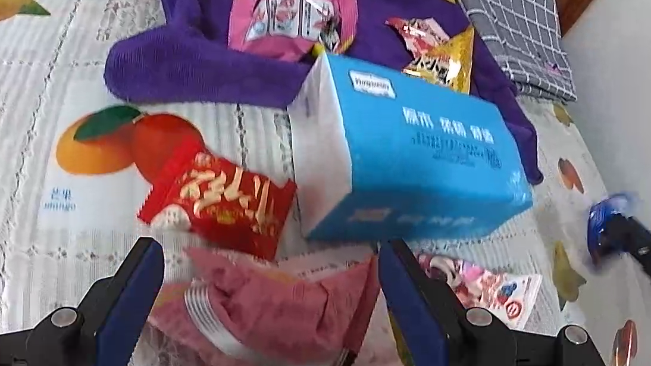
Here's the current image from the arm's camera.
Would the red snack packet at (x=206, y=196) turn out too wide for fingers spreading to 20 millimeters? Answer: Yes
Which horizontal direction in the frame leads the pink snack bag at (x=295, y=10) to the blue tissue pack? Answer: Right
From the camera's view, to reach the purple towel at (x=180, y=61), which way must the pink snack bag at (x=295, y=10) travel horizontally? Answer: Left
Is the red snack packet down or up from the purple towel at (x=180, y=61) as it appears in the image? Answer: Down
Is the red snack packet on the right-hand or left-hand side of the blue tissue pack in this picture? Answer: Left
